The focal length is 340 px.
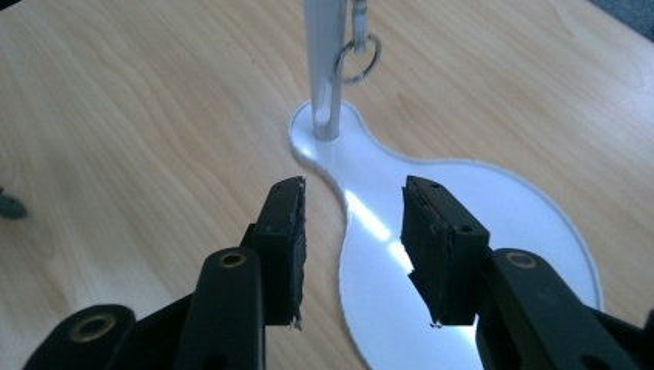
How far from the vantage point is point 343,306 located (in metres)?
0.22

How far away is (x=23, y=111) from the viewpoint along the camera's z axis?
11.36 inches

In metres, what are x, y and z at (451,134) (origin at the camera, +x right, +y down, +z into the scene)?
(0.101, -0.040, 0.272)

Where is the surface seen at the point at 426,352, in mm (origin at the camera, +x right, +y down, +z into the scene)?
(62, 103, 205)

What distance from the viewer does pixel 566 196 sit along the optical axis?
0.25 metres

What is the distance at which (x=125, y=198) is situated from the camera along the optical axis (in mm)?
258

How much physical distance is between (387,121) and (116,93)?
0.780ft

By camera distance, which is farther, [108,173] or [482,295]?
[108,173]

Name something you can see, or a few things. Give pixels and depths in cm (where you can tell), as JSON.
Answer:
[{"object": "key ring", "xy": [355, 59]}, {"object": "post", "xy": [324, 62], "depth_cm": 17.9}]

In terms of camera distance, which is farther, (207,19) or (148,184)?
(207,19)

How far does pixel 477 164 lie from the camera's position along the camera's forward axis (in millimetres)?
249

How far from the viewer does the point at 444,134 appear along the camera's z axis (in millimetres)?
272

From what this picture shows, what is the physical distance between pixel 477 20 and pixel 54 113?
38.9cm

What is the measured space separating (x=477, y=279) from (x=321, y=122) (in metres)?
0.18

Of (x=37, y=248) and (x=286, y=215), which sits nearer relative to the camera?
(x=286, y=215)

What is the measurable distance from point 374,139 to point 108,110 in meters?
0.23

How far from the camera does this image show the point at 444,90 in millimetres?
287

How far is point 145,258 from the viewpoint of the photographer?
24.2 cm
